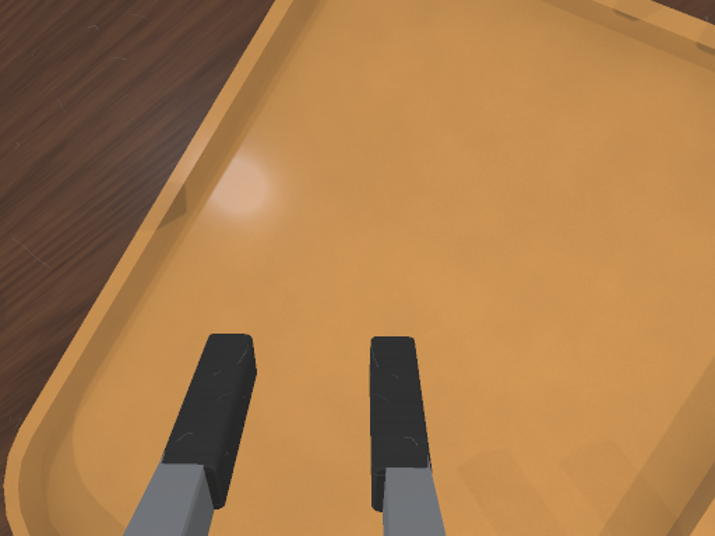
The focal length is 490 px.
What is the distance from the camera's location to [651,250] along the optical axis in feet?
0.563

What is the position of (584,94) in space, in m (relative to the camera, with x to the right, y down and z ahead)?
(0.084, -0.064, 0.183)

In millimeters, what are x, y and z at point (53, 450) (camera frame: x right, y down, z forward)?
(-135, 81, 219)

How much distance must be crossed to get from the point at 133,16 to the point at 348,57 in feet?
0.376

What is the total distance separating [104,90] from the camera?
238 mm

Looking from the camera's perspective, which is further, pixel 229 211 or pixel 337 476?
pixel 229 211

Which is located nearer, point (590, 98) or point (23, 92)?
point (590, 98)

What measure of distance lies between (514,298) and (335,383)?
75 millimetres

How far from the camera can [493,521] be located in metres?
0.174

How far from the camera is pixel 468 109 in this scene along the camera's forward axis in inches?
7.56

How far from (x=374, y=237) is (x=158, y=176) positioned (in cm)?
10.7

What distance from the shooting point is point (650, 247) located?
17.2 centimetres

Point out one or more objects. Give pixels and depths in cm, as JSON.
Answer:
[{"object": "tray", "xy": [439, 232], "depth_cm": 19.0}]

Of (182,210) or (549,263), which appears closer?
(549,263)

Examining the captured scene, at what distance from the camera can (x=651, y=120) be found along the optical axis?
0.176 m

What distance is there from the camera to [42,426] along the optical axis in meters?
0.212

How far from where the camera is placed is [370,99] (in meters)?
0.202

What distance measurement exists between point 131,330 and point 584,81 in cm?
21.0
